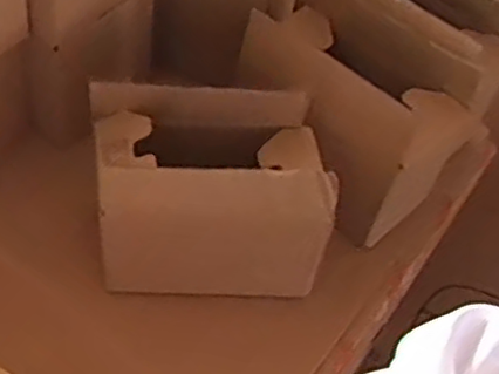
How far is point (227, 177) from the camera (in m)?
0.620
